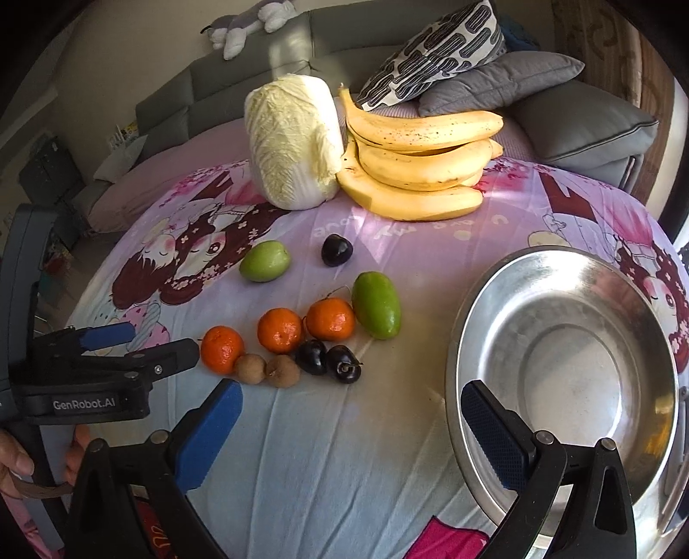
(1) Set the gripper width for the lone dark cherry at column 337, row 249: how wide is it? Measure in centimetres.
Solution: 2.9 centimetres
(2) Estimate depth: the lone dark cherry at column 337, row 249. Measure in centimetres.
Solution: 24.0 centimetres
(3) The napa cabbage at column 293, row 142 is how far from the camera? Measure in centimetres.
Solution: 21.9 centimetres
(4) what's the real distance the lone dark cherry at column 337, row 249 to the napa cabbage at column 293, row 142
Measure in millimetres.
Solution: 118 millimetres
